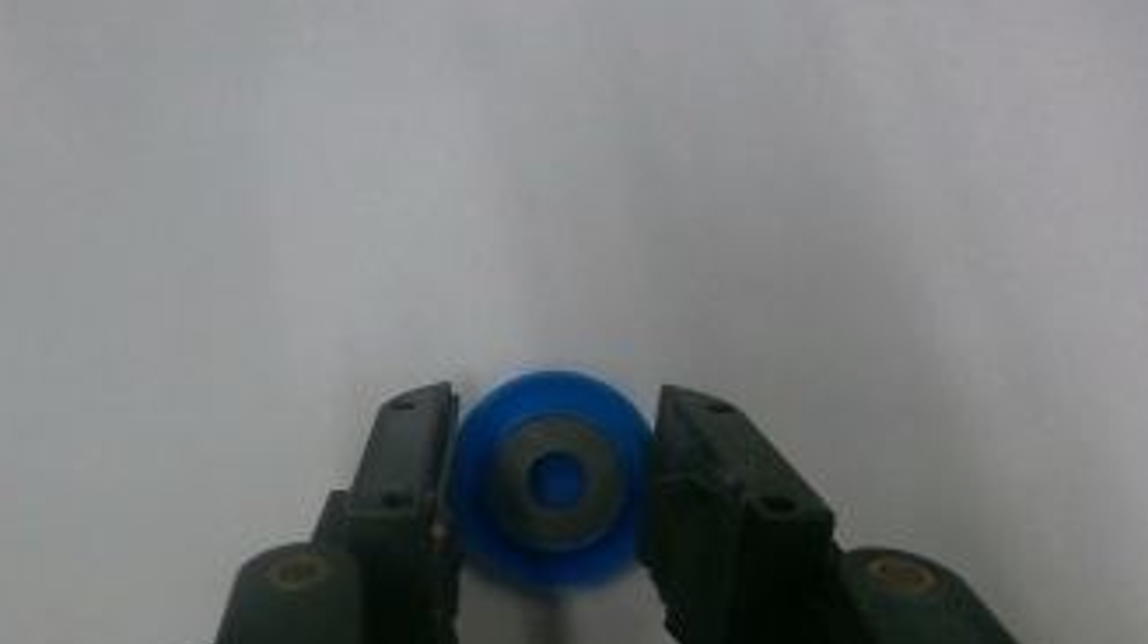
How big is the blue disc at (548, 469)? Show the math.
Actual size ≈ 2.5 cm
Endpoints: (535, 586), (560, 371)
Size in the image = √((560 - 535)² + (586 - 371)²) = 216 px
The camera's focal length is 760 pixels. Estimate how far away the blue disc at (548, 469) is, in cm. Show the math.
Depth = focal length · actual size / size in the image = 760 · 2.5 / 216 = 8.8 cm
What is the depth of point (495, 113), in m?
0.123
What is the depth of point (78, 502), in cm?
11.3
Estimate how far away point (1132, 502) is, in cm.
11.0
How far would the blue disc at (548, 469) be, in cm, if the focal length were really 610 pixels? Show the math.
Depth = focal length · actual size / size in the image = 610 · 2.5 / 216 = 7.1 cm
